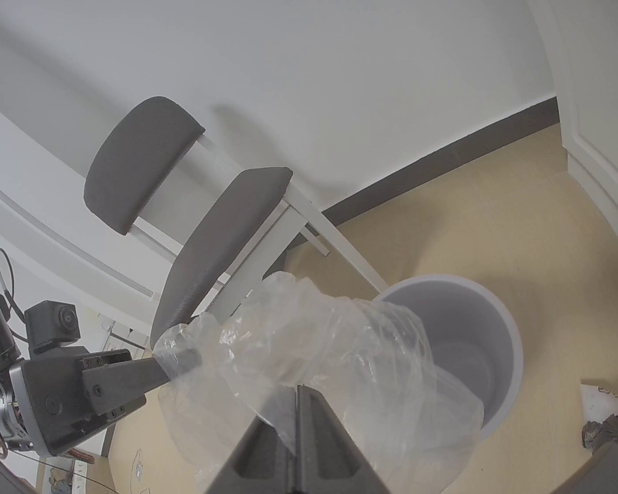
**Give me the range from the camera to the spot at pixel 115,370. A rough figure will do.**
8 cm.

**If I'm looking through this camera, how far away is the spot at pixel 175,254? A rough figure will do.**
64 cm.

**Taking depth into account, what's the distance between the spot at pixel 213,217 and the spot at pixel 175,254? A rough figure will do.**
27 cm.

